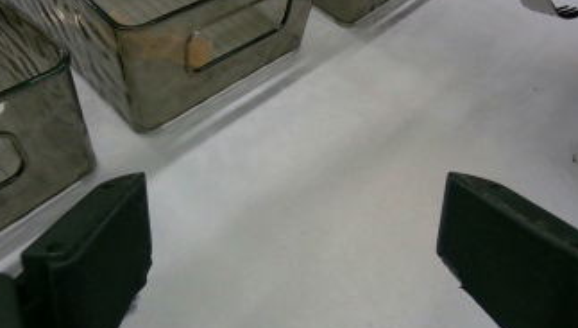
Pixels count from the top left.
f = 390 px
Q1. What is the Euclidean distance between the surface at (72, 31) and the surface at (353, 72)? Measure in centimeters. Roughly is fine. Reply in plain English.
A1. ~19 centimeters

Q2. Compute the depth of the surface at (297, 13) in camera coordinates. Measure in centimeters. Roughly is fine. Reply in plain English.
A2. Looks like 27 centimeters.

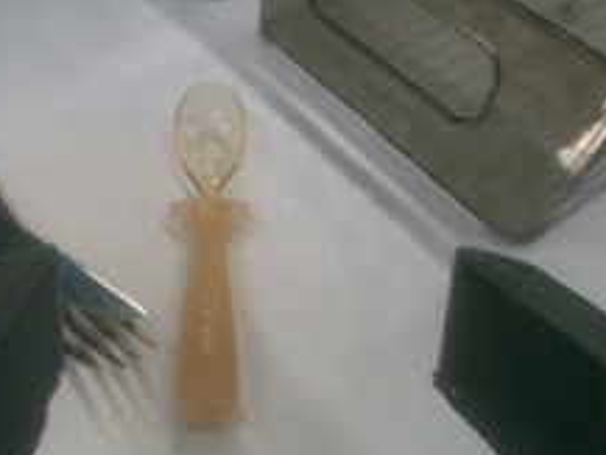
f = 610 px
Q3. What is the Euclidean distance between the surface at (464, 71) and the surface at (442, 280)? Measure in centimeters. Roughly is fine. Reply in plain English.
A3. ~11 centimeters

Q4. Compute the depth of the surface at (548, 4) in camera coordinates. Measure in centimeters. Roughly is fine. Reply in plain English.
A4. Looks like 31 centimeters.

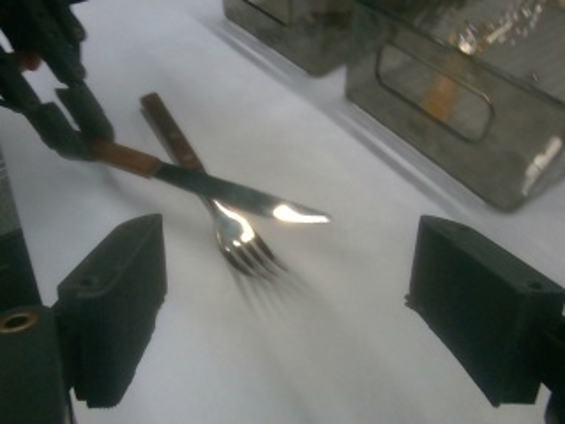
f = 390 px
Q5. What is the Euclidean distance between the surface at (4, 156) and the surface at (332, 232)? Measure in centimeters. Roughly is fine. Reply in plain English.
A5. ~25 centimeters

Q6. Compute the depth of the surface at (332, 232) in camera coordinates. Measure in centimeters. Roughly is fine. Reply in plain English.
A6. Looks like 23 centimeters.

